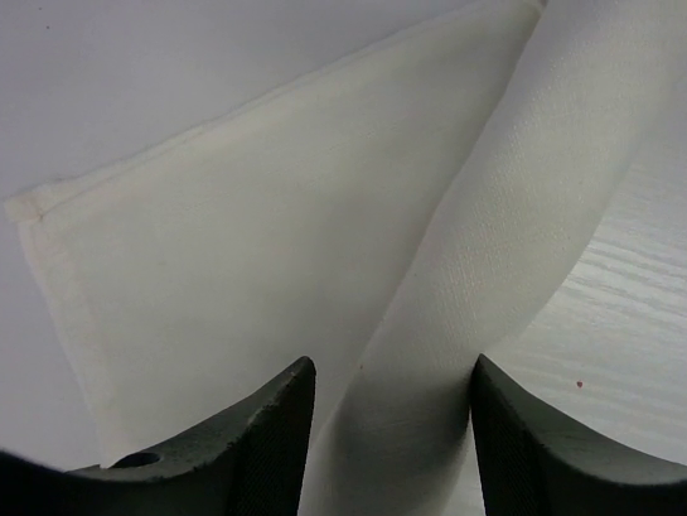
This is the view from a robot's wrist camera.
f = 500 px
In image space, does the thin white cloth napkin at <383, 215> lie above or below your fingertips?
above
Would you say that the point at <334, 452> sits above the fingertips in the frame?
no
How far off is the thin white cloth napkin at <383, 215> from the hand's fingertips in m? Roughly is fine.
0.06 metres
